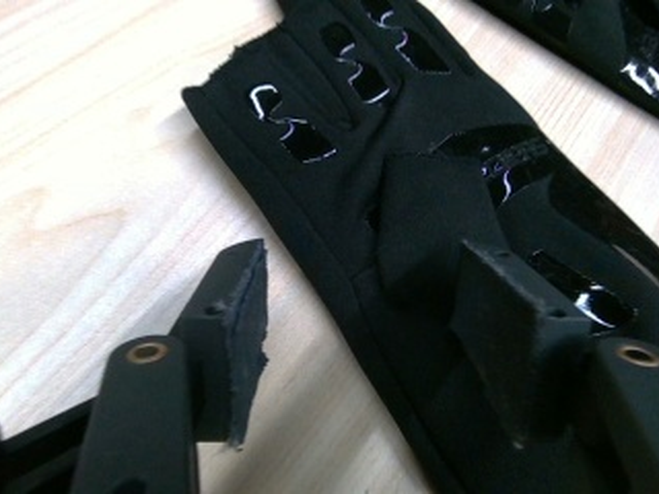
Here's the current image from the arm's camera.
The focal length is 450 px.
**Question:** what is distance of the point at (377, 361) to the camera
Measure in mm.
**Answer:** approx. 113 mm

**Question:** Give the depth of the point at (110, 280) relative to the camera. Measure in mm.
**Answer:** approx. 118 mm

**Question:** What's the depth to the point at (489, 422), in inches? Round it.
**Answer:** approx. 4 in

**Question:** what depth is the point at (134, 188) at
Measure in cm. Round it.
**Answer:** approx. 13 cm

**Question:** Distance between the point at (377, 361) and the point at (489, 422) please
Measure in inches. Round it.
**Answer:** approx. 1 in

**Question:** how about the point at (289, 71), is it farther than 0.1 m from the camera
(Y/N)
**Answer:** Y

